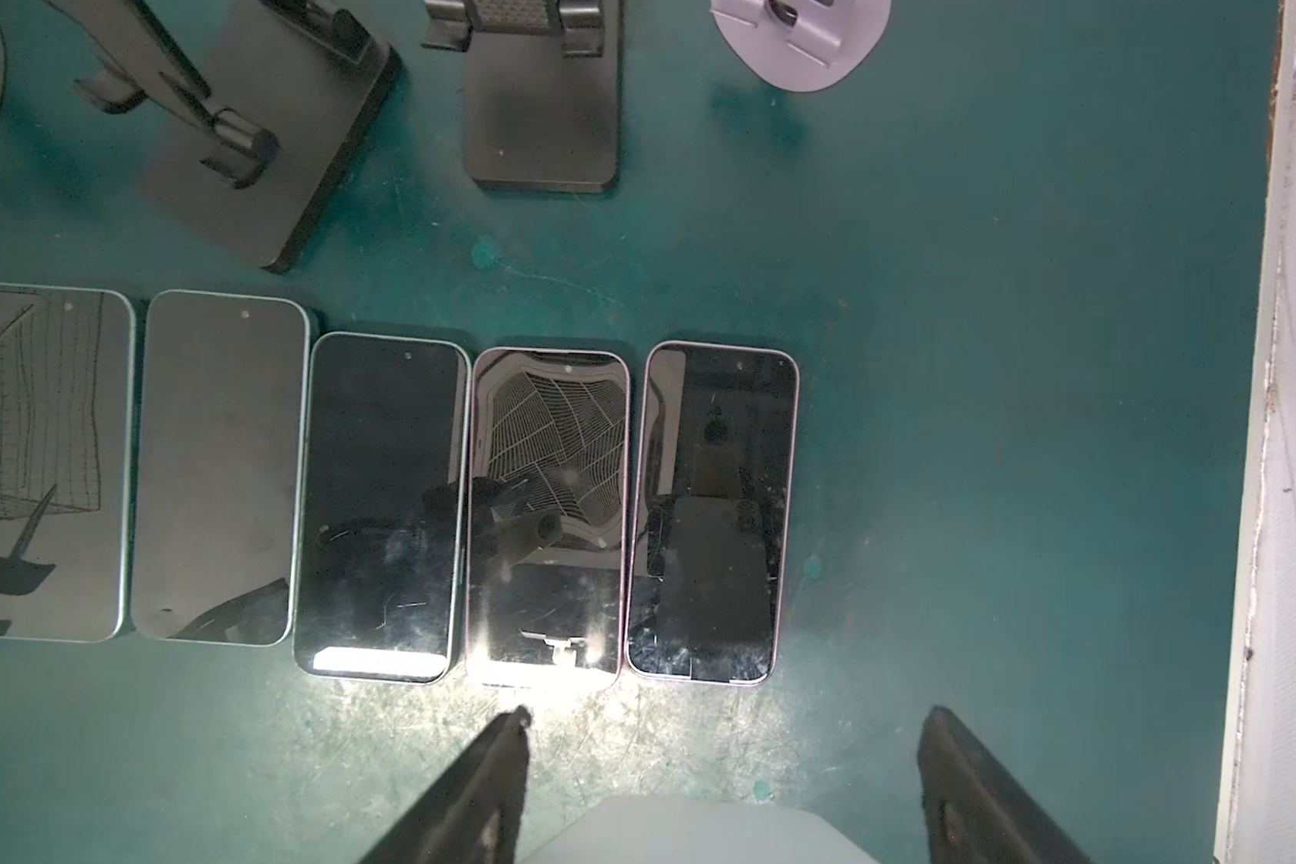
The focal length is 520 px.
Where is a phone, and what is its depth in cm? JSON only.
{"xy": [720, 413], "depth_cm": 24.4}
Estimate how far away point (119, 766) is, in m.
0.236
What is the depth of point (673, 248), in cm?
24.9
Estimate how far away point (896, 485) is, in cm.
25.2
